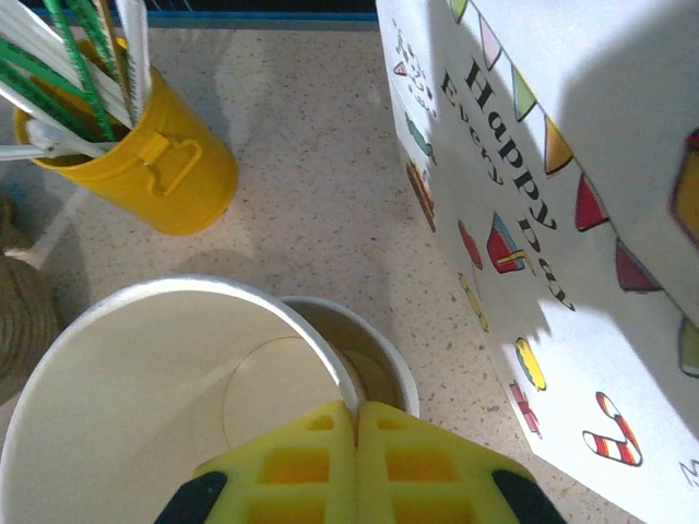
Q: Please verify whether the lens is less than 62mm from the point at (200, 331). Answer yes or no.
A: No.
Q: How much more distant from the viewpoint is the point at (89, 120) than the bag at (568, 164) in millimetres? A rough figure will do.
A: 212
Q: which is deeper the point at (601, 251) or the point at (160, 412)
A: point at (160, 412)
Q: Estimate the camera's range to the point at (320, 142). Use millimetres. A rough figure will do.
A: 345
